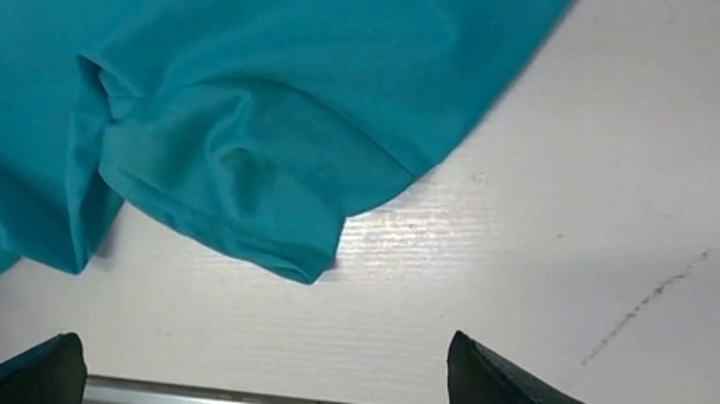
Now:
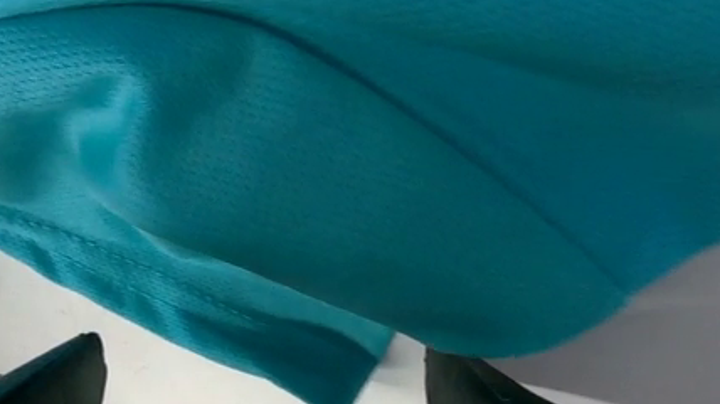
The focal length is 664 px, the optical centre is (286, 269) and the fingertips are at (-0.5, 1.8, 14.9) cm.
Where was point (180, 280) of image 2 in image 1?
[237, 228]
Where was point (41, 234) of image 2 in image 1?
[172, 208]
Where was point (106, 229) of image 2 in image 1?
[205, 203]
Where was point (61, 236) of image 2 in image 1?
[182, 208]
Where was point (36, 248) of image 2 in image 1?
[168, 215]
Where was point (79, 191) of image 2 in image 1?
[199, 180]
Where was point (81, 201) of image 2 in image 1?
[197, 187]
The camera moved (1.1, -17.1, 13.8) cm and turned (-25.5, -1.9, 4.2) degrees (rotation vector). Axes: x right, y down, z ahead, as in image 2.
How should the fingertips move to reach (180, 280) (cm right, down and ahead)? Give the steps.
In image 1: (237, 228)
Lens distortion: small
Corrected for the turn = (237, 228) rotated by (25.5, 1.9, -4.2) degrees = (239, -95)
Shift in y = -95 - 280 = -375 px
Pixels from centre = -95 - 269 = -364 px
Depth = (focal length · move down - pixels from centre · move ahead) / shift = (664 · (-17.1) - (-364) · 13.8) / (-375) = (-11354.4 - (-5023.2)) / (-375) = -6331.2 / (-375) = 16.9 cm
Right of the camera = (x - centre x) · depth / focal length = (180 - 286) · 16.9 / 664 = -2.7 cm
Down from the camera = (y - centre y) · depth / focal length = (280 - 269) · 16.9 / 664 = 0.3 cm
From the fingertips = (right, down, depth) - fingertips = (-2.7, 0.3, 16.9) - (-0.5, 1.8, 14.9) = (-2.2, -1.5, 2.0) cm
Would the fingertips close on that exact spot? no
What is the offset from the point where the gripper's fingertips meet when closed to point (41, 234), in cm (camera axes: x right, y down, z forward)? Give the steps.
In image 1: (172, 208)
Lens distortion: small
Corrected for the turn = (172, 208) rotated by (25.5, 1.9, -4.2) degrees = (162, -114)
Shift in y = -114 - 234 = -348 px
Pixels from centre = -114 - 269 = -383 px
Depth = (focal length · move down - pixels from centre · move ahead) / shift = (664 · (-17.1) - (-383) · 13.8) / (-348) = (-11354.4 - (-5285.4)) / (-348) = -6069 / (-348) = 17.4 cm
Right of the camera = (x - centre x) · depth / focal length = (41 - 286) · 17.4 / 664 = -6.4 cm
Down from the camera = (y - centre y) · depth / focal length = (234 - 269) · 17.4 / 664 = -0.9 cm
From the fingertips = (right, down, depth) - fingertips = (-6.4, -0.9, 17.4) - (-0.5, 1.8, 14.9) = (-5.9, -2.7, 2.5) cm
Would the fingertips close on that exact spot? no
